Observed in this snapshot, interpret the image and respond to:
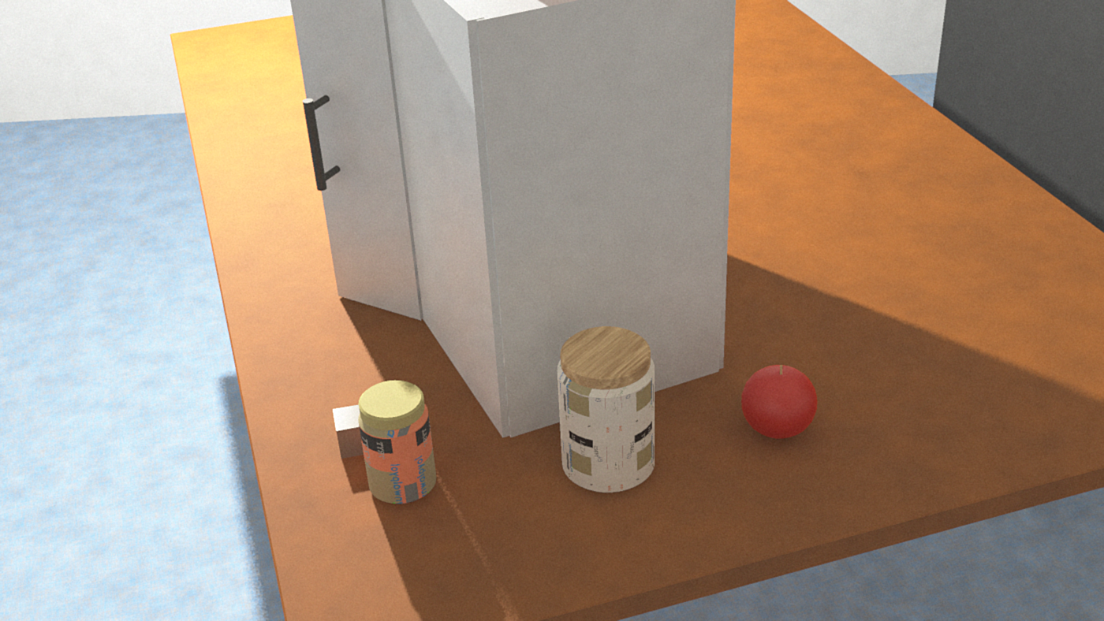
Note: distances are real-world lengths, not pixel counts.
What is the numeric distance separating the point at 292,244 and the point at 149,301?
155.7 centimetres

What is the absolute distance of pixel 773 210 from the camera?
167.6 cm

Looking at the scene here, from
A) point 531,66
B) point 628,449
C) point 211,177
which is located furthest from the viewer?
point 211,177

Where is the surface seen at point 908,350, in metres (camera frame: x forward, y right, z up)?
(1.411, 0.384, -0.043)

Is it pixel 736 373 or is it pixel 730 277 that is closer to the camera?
pixel 736 373

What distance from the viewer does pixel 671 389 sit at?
1372 mm

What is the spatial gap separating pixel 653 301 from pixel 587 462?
0.613ft

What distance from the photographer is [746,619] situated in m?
2.18

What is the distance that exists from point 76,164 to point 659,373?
2802 millimetres

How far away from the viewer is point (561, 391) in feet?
3.95

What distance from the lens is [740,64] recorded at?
6.771 feet

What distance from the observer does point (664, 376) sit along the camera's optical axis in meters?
1.36

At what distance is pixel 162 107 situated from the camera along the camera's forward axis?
12.964 feet

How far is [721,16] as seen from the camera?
1.17 meters

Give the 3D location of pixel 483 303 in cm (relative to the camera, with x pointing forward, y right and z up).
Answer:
(125.3, -6.5, 0.6)

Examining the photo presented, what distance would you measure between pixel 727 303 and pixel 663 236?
257mm
